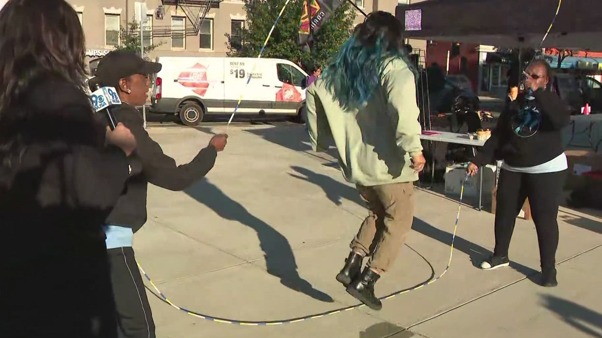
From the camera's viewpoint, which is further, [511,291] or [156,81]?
[156,81]

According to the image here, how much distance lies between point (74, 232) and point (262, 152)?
29.9 ft

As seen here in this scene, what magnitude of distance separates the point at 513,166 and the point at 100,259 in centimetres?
367

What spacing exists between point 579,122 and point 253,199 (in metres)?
8.06

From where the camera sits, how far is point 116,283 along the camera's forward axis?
236 centimetres

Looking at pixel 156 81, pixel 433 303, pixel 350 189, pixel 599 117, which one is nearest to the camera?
pixel 433 303

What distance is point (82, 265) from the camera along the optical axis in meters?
1.65

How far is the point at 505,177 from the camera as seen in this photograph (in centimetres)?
468

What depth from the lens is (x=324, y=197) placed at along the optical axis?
287 inches

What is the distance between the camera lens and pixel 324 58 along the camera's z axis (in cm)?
2450

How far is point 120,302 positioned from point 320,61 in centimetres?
2242

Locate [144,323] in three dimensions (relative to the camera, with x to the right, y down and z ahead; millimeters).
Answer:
(-655, 649, 2434)

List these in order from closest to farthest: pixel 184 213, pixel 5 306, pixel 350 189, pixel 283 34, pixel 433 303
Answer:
pixel 5 306, pixel 433 303, pixel 184 213, pixel 350 189, pixel 283 34

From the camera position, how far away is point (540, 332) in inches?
146

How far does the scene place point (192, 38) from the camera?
29.6 m

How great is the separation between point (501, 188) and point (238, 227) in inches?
103

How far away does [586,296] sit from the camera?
428 centimetres

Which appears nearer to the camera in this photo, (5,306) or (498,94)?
(5,306)

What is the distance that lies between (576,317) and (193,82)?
1391cm

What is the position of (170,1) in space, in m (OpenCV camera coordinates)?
(-6.51, -8.39, 28.92)

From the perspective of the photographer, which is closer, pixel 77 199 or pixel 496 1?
pixel 77 199

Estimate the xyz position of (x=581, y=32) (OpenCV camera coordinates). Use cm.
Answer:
(320, -156, 662)

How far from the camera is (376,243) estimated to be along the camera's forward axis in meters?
3.79
